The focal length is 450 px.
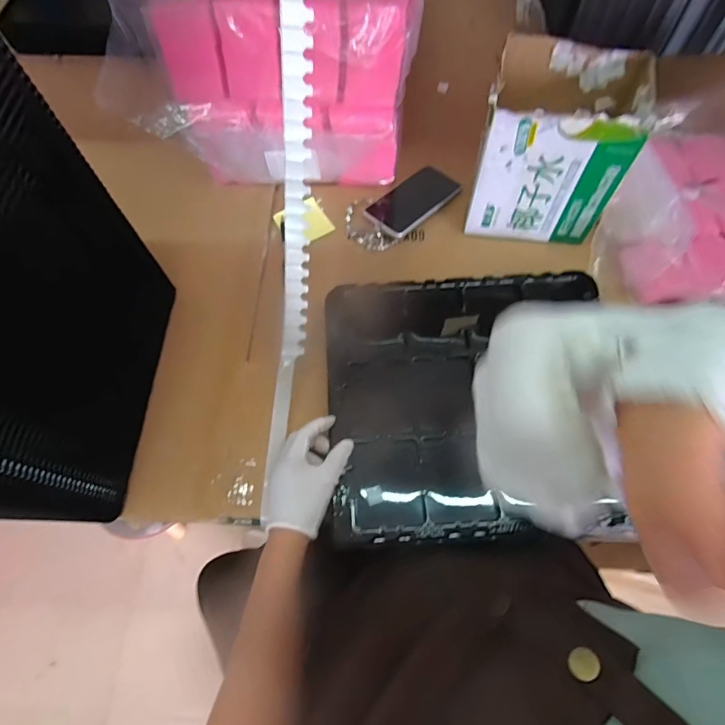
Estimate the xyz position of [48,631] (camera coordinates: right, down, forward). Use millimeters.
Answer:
(-834, 715, 1188)

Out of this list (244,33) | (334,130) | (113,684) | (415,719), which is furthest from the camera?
(113,684)

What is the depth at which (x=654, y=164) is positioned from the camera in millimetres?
595

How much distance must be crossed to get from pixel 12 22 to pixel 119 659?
1470 mm

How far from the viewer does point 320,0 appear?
550mm

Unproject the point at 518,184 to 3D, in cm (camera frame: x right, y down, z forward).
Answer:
(21.1, -24.1, 60.6)

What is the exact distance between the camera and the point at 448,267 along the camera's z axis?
74.2 centimetres

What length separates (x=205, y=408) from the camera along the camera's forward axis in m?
0.605

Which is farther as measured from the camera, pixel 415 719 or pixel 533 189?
pixel 533 189

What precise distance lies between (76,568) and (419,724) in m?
1.264

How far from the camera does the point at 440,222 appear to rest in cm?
72.1

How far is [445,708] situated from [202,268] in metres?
0.623

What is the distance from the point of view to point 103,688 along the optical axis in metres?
1.127

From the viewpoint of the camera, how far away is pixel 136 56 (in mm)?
596

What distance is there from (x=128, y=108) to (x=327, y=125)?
28.1 centimetres

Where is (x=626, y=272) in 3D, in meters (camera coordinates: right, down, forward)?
(0.380, -0.130, 0.643)

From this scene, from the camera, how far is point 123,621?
1.172m

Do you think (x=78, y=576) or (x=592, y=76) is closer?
(x=592, y=76)

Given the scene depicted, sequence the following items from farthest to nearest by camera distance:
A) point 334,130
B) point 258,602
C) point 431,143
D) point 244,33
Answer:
point 431,143 → point 334,130 → point 244,33 → point 258,602

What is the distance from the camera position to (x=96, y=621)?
117.4 centimetres

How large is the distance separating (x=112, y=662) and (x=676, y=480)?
1.468 metres

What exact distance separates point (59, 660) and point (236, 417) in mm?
1090

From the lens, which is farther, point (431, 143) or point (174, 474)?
point (431, 143)
